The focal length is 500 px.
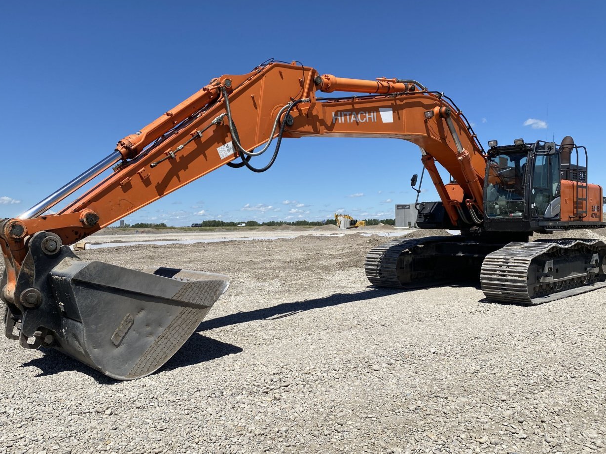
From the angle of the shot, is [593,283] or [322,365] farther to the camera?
[593,283]

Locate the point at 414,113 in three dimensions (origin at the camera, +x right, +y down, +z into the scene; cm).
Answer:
(199, -204, 886)

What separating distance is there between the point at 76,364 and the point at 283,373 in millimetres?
2365

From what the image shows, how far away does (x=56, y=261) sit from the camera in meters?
4.87

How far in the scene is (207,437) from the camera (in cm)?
370

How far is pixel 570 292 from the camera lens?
947cm

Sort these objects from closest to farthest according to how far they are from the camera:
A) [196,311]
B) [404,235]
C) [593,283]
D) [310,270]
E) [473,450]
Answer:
[473,450]
[196,311]
[593,283]
[310,270]
[404,235]

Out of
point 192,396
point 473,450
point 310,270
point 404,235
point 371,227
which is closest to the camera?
point 473,450

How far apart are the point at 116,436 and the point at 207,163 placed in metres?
3.64

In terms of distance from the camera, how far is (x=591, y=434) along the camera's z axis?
3723 mm

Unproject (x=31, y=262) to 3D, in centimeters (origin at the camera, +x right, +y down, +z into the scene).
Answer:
(-261, 34, 471)

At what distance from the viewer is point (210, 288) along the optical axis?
215 inches

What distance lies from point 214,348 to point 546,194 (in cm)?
701

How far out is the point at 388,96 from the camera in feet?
27.7

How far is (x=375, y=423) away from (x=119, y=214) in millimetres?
3676

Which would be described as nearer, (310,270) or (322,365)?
(322,365)

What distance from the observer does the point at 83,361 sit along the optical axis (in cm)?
497

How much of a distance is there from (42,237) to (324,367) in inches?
122

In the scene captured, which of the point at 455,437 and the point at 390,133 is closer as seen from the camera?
the point at 455,437

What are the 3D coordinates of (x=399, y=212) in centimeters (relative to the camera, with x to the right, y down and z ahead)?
(874, -128, 4507)

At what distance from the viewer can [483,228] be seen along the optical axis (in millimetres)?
9787

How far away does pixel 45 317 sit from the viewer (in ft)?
15.7

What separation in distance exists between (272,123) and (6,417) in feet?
15.6
